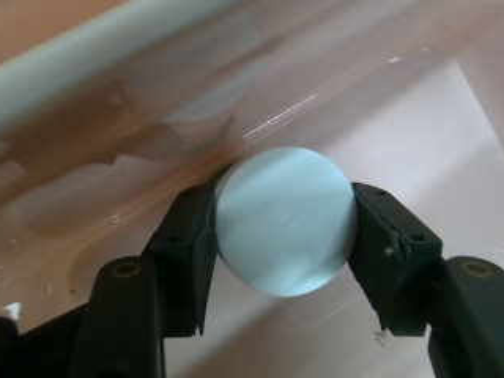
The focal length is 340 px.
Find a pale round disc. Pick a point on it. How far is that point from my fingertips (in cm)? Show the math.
Where the fingertips would meet: at (278, 211), depth ≈ 11.4 cm
Pale round disc: at (285, 219), depth ≈ 9.1 cm
Ahead = object depth − fingertip depth = 9.1 − 11.4 = -2.3 cm
Right of the fingertips ≈ 0.0 cm
Down from the fingertips ≈ 0.1 cm
Total distance = √(ahead² + right² + down²) = √((-2.3)² + 0.0² + 0.1²) = 2.3 cm
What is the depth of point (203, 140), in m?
0.144
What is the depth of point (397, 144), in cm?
15.9
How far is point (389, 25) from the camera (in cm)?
15.3
